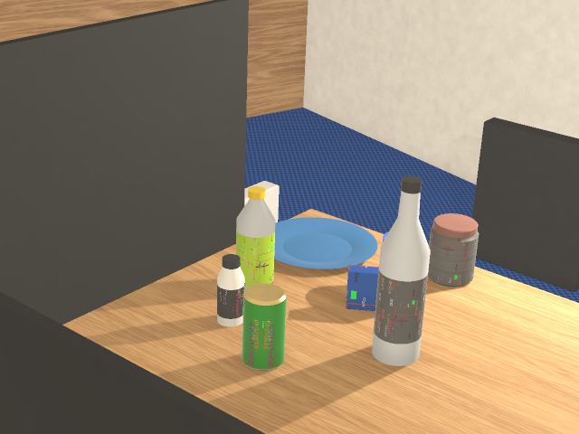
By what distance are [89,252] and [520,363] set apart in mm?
844

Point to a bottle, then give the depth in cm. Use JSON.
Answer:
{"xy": [230, 291], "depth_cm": 160.6}

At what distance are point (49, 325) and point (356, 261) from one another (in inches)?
29.43

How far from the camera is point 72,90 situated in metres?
1.753

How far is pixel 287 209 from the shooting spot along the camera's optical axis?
440.1 cm

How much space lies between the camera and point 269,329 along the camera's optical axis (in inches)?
58.35

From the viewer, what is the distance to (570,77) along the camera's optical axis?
4.166 metres

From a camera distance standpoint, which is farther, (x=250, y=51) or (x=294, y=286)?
(x=250, y=51)

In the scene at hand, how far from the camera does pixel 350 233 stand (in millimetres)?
1964

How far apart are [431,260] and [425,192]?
9.479 ft

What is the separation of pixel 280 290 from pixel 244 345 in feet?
0.340

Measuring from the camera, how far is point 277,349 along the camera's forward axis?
1.504 m

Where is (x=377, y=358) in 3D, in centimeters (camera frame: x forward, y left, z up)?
(155.5, -14.0, -22.4)

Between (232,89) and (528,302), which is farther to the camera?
(232,89)

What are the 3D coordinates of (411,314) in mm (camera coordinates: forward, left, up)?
(1507, -187, -149)

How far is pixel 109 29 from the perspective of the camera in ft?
5.840

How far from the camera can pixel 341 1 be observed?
529.5 centimetres

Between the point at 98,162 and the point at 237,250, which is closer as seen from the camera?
the point at 237,250
